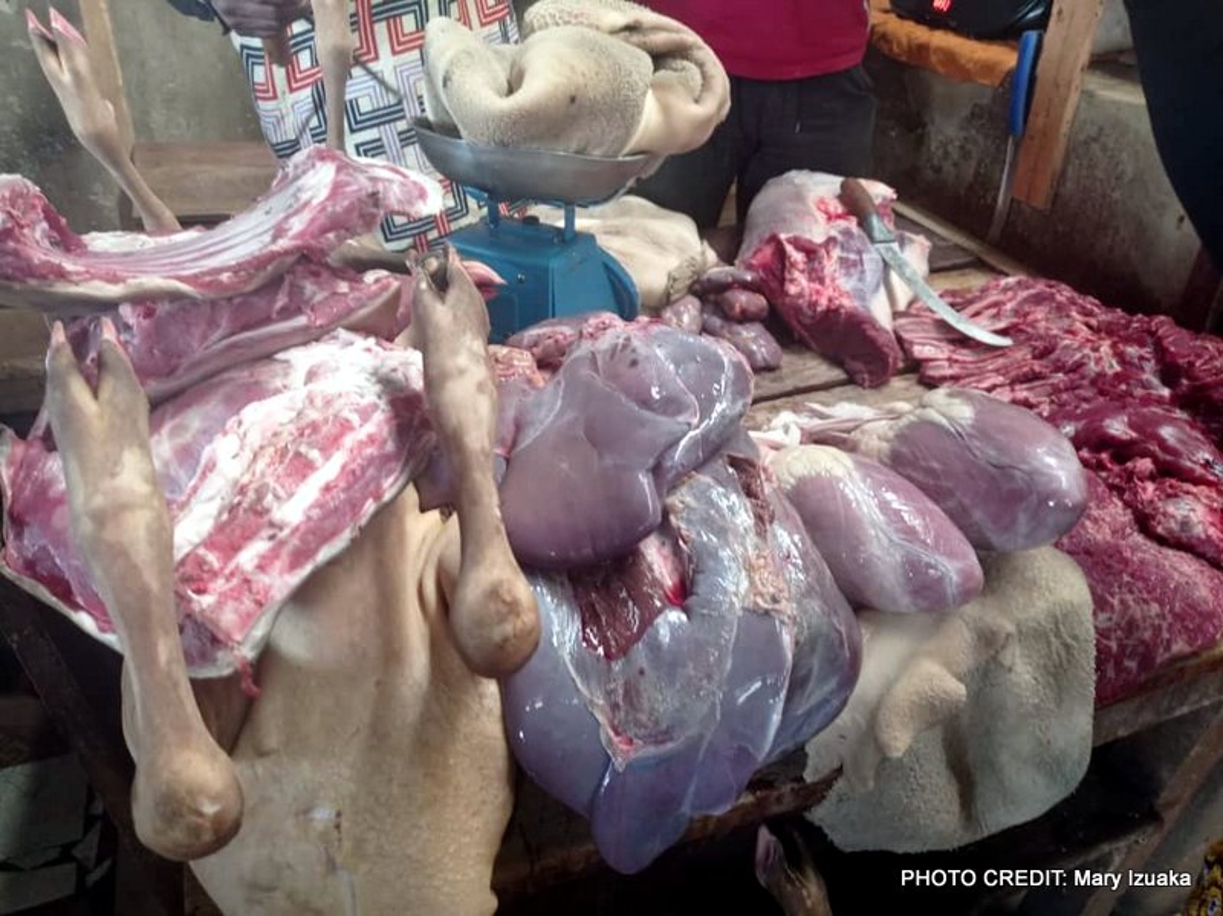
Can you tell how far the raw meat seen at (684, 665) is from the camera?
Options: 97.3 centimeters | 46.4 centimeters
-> 97.3 centimeters
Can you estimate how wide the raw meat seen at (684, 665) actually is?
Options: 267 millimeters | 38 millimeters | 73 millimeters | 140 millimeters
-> 267 millimeters
